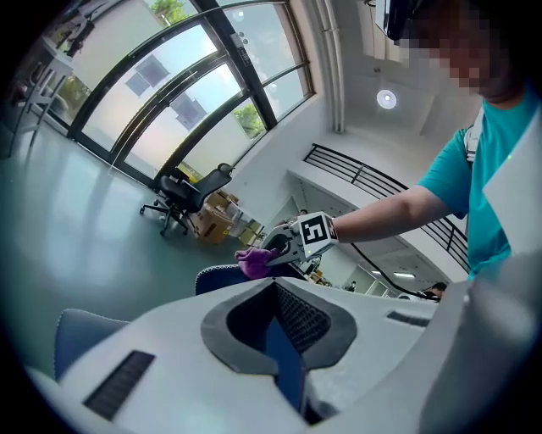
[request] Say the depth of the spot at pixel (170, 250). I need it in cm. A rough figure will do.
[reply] 114
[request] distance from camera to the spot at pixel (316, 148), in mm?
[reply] 3703
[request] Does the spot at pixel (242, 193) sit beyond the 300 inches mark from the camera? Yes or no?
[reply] No
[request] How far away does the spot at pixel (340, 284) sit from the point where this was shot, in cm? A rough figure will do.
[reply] 564
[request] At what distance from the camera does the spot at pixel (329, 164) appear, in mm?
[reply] 3379
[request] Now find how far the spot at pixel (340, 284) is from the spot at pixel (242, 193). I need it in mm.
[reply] 6430
